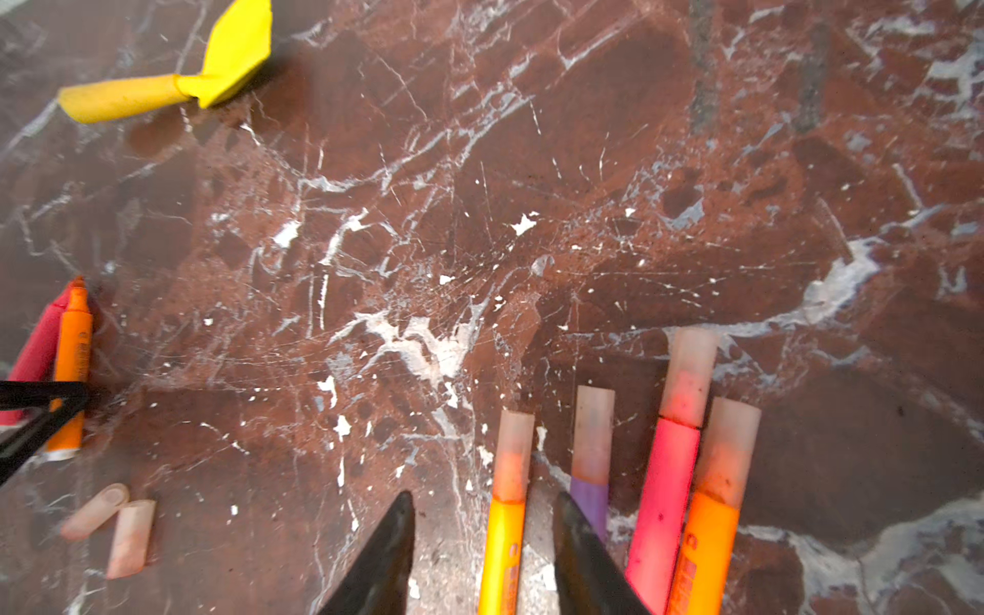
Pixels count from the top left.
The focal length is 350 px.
the capped orange pen located at (500,554) less than 0.05 metres from the end effector fingertips
(Y/N)
N
